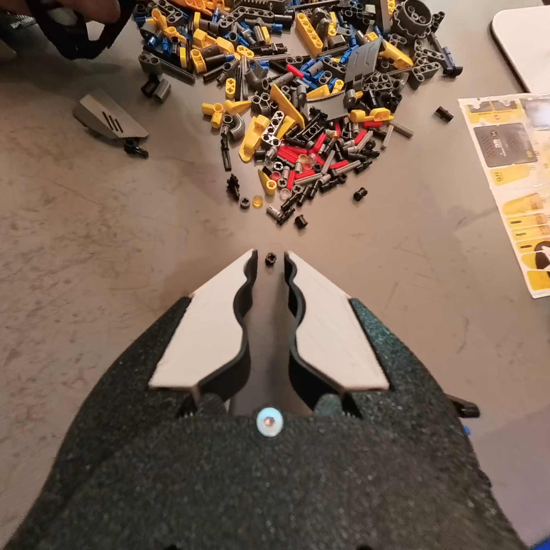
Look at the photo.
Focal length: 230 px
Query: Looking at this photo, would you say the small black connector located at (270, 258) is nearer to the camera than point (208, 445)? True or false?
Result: false
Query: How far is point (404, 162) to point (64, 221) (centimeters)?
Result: 26.0 cm
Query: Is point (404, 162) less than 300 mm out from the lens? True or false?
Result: true
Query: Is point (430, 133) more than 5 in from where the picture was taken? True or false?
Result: true
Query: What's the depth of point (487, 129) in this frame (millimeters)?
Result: 215 mm
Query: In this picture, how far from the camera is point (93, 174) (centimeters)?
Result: 16.0 cm
